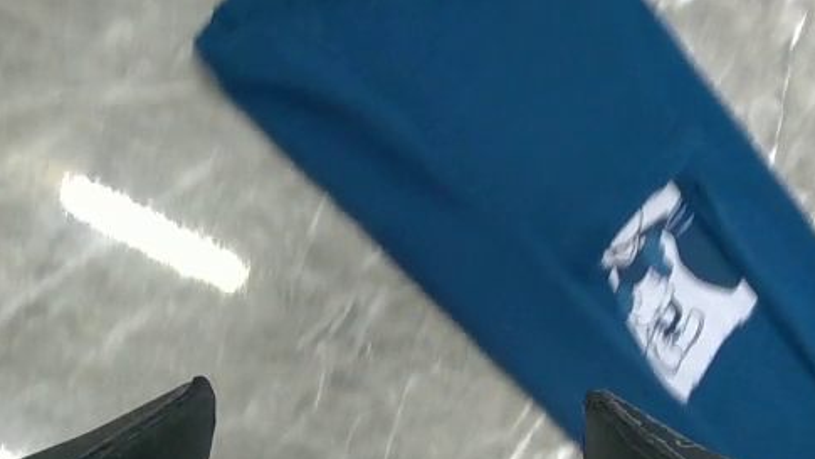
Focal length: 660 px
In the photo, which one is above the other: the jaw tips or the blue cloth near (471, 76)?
the blue cloth near (471, 76)
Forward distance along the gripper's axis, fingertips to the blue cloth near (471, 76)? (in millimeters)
around 272 mm
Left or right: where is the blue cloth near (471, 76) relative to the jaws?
right
